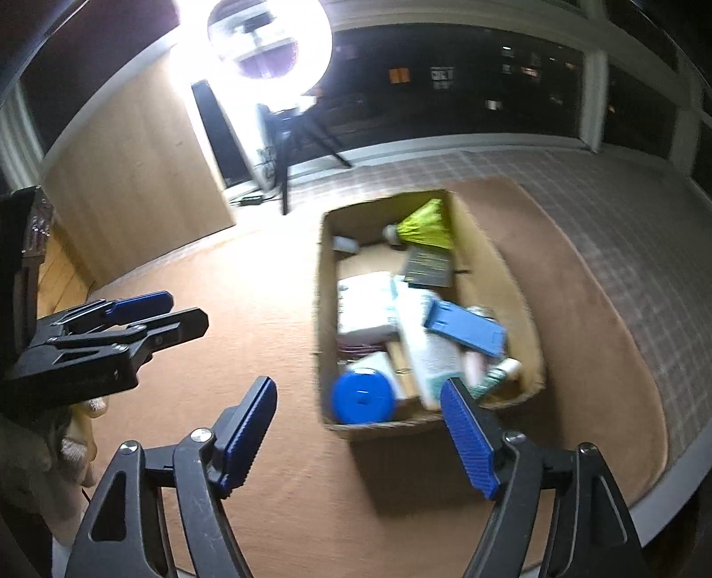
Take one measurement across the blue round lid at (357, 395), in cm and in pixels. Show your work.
Physical span ≈ 4.9 cm
Edges: (332, 397), (393, 394)
Span in pixels = √((393 − 332)² + (397 − 394)²) = 61 px
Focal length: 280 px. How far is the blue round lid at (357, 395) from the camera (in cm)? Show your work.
Depth = focal length × physical span / span in pixels = 280 × 4.9 / 61 = 22.5 cm
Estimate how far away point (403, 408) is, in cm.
21.7
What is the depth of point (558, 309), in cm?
25.5
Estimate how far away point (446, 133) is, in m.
0.558
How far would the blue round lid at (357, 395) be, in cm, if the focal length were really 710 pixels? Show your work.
Depth = focal length × physical span / span in pixels = 710 × 4.9 / 61 = 57.0 cm
